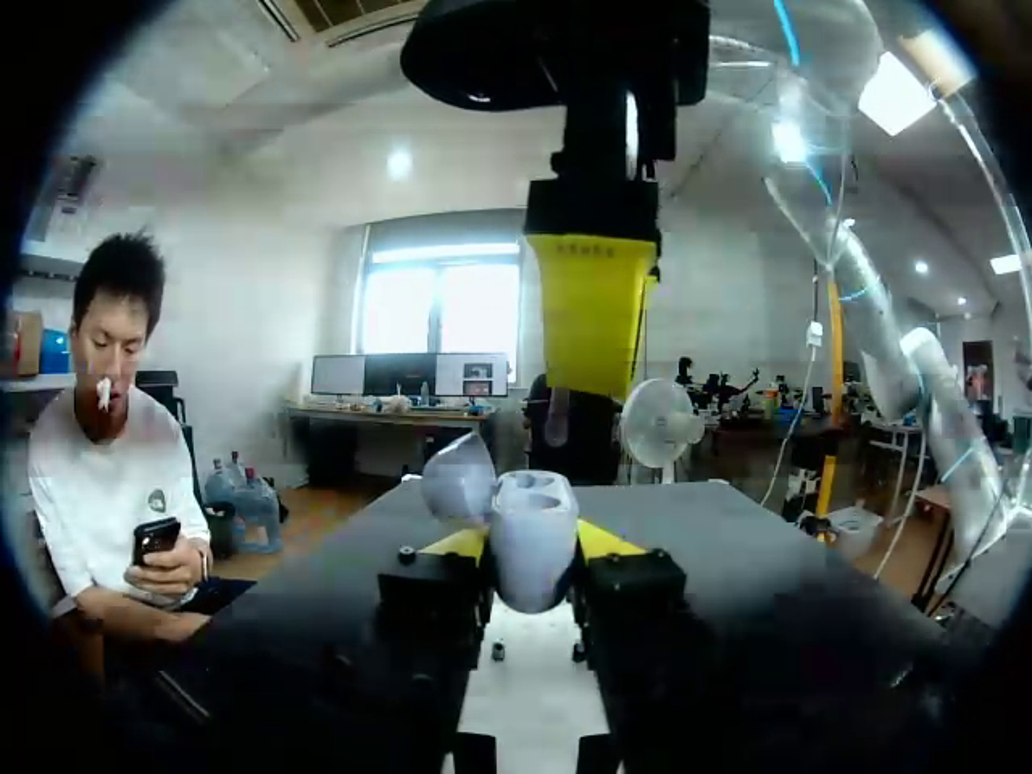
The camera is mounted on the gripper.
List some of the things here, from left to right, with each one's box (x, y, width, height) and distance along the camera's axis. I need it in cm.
1. large water bottle: [235, 468, 47, 85], 129.2 cm
2. computer monitor: [310, 355, 56, 40], 250.4 cm
3. computer monitor: [363, 353, 74, 44], 250.1 cm
4. computer monitor: [435, 353, 73, 44], 249.8 cm
5. black office chair: [524, 384, 97, 101], 177.6 cm
6. white electric fan: [619, 379, 86, 105], 112.2 cm

